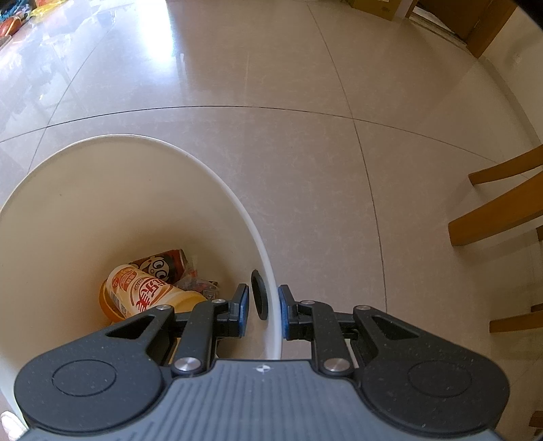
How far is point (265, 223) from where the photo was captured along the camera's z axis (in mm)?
435

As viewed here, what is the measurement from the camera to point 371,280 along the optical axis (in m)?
0.433

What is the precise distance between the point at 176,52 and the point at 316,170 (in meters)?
0.532

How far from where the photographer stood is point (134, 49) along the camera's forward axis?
53.5cm

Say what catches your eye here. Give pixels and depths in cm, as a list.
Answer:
- pale tiled floor (305, 153): 48.9 cm

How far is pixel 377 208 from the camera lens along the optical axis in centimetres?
47.8

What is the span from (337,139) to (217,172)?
0.905ft

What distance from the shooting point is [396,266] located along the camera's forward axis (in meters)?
0.448

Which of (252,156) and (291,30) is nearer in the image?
(252,156)

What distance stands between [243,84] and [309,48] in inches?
11.86

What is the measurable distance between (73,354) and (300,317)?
8.2 cm

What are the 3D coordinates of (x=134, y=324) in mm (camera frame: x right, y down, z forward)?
(-47, 32, 76)

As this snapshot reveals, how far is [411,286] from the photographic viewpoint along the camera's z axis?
0.441m

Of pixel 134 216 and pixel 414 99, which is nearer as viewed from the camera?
pixel 134 216

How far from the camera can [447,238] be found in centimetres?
49.0

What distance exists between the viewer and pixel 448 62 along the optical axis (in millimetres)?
834

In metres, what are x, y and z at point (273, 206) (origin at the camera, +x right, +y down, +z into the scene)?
(0.012, -0.051, 0.446)

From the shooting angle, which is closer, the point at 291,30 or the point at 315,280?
the point at 315,280
